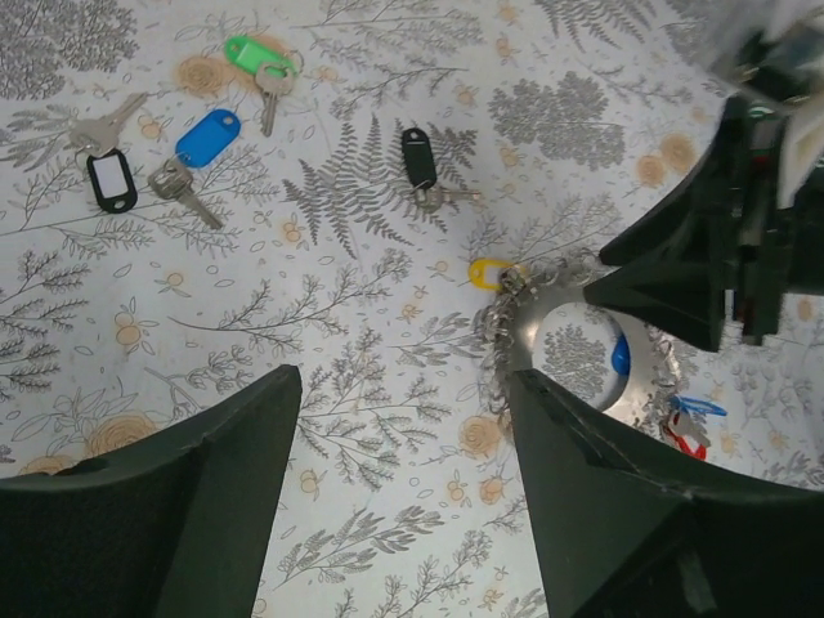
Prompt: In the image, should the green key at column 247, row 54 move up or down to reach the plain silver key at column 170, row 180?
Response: down

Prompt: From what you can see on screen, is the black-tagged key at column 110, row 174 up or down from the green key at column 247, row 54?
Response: down

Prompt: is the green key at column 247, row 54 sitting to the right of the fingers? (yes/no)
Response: no

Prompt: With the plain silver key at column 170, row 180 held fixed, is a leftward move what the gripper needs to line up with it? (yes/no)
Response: yes

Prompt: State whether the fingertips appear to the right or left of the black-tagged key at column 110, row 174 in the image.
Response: right

